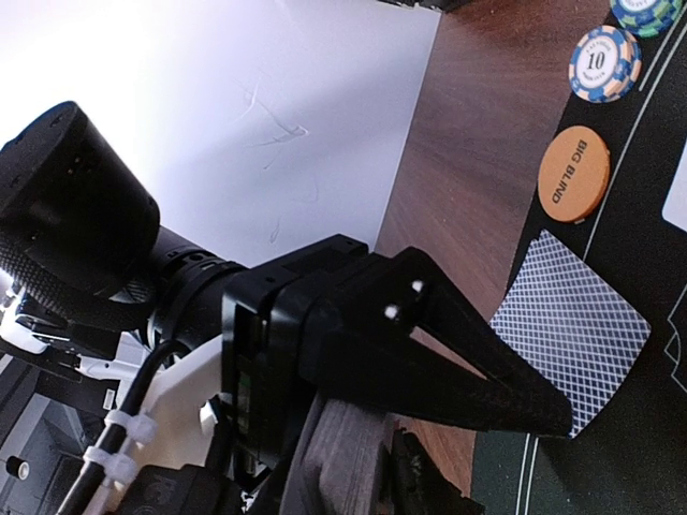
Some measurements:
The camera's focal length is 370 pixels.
> Give the horizontal offset in the image from the fingertips to the orange disc near (575, 163). Reply in plain English.
Something like 10.7 centimeters to the right.
> The orange disc near (575, 163): still ahead of the fingertips after they advance 5 centimeters in the direction they face? Yes or no?
Yes.
> How much up-down offset separates the orange disc near (575, 163) from the TCP's approach line in the tool frame? Reply in plain English.
You need 6.7 centimeters up.
